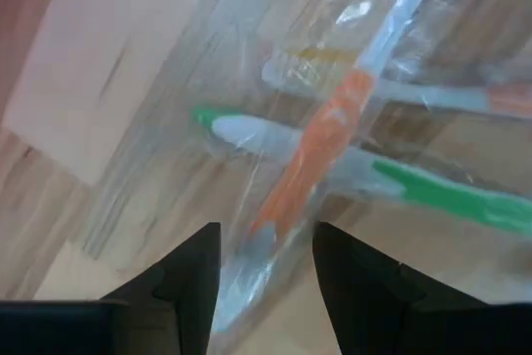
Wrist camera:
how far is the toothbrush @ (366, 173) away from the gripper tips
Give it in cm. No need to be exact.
4
